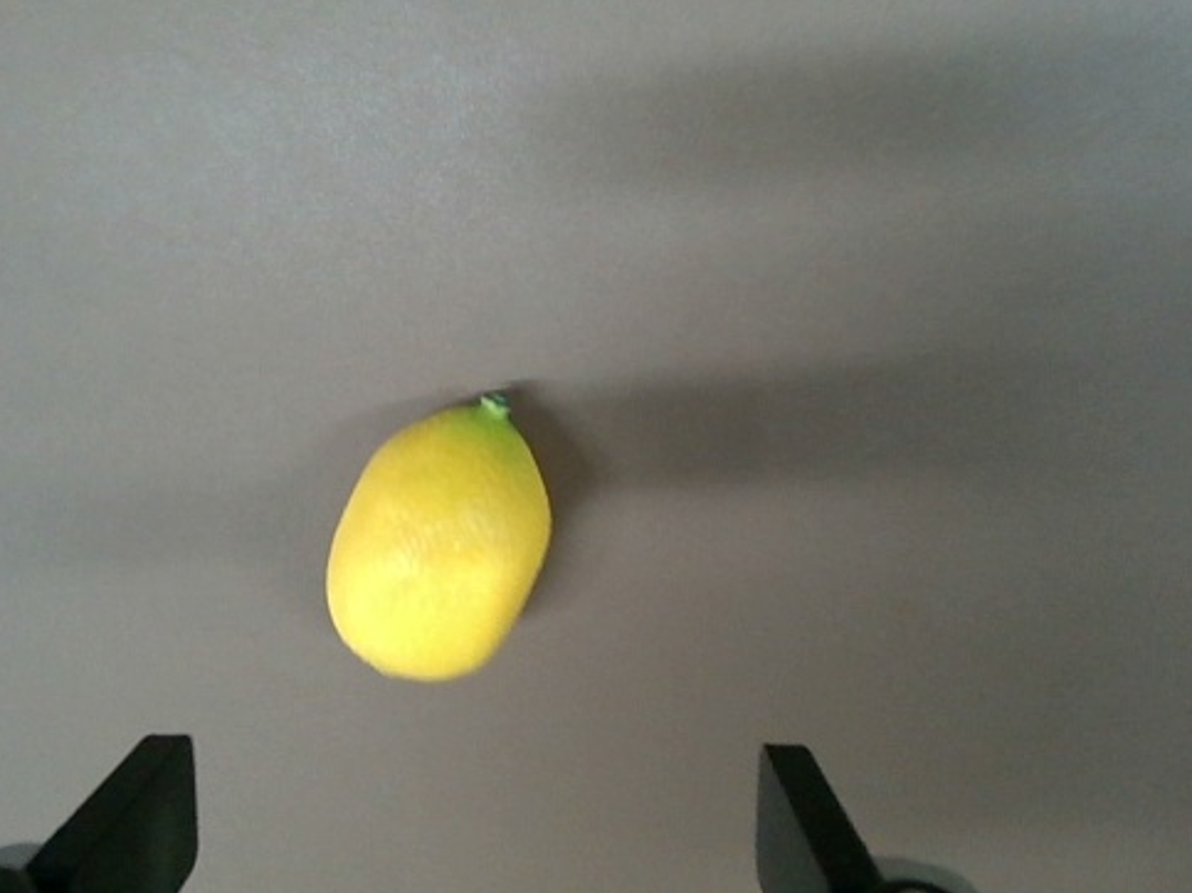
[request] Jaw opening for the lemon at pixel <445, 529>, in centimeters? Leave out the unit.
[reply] 6
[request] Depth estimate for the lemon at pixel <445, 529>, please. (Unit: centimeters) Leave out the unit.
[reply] 28
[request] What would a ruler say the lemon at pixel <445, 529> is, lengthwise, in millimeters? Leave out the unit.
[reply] 87
